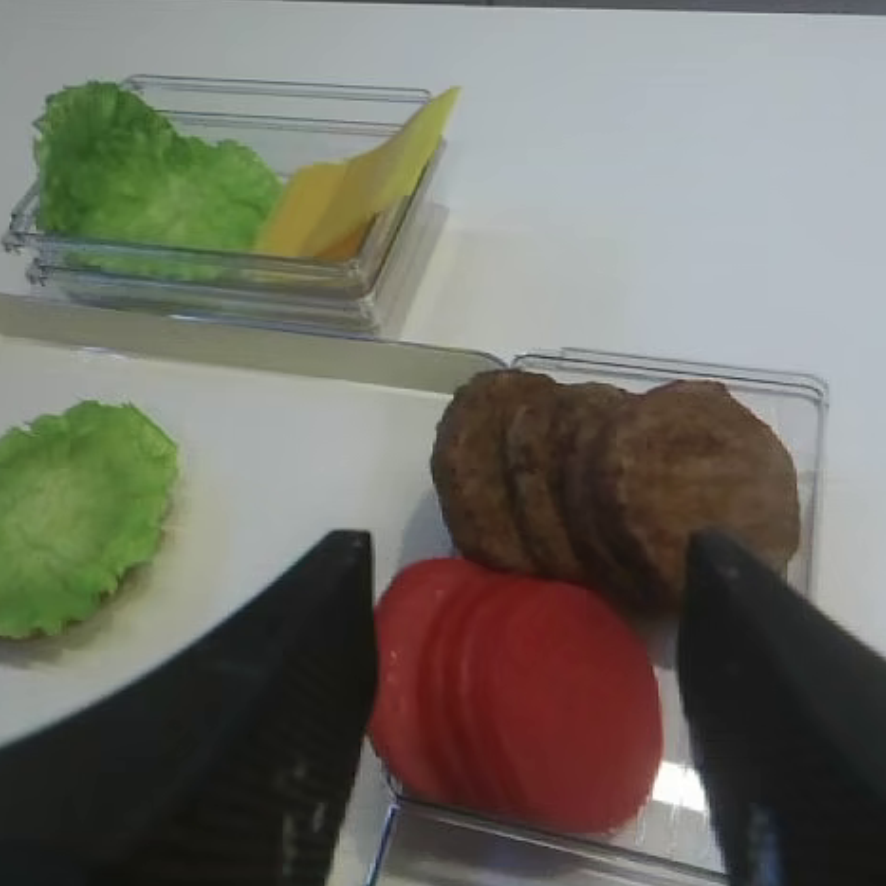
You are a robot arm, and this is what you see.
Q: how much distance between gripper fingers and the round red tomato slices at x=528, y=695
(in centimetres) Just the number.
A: 19.7
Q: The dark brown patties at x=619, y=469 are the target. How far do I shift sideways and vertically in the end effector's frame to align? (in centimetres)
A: right 3.4, down 7.7
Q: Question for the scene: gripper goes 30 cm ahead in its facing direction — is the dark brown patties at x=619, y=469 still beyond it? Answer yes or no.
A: no
